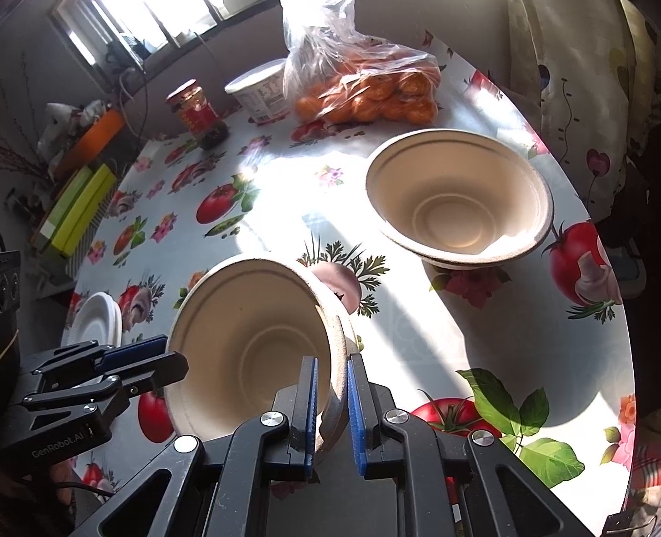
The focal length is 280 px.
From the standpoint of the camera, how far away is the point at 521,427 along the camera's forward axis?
0.115 m

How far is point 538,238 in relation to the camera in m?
0.122

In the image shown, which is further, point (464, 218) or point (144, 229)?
point (144, 229)

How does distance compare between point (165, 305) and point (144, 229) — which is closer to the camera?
point (165, 305)

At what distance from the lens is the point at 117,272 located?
0.363m

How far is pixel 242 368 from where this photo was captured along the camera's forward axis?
0.595ft

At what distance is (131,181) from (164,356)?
59.7 cm

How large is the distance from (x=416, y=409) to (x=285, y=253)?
0.166 m

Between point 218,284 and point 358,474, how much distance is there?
5.89 inches

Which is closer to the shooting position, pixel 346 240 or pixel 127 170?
pixel 346 240

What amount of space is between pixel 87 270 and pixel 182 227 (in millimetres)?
311

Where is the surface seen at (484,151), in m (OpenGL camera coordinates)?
(0.120, 0.094, -0.182)

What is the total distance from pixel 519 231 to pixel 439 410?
5.05 inches

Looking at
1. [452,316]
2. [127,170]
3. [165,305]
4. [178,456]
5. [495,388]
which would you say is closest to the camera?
[178,456]

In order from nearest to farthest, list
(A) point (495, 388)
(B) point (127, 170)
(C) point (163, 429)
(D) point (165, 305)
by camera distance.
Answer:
(A) point (495, 388), (C) point (163, 429), (D) point (165, 305), (B) point (127, 170)

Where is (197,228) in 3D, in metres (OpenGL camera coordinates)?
(-0.167, 0.053, -0.323)

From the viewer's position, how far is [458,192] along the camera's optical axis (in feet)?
0.684

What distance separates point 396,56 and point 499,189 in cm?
24.1

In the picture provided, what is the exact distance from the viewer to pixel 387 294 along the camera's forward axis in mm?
192

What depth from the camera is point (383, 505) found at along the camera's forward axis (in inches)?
4.64

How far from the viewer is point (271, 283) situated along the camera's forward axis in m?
0.169

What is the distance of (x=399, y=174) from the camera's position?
20.3cm

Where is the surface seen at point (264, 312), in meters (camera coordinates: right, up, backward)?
(-0.043, -0.029, -0.179)
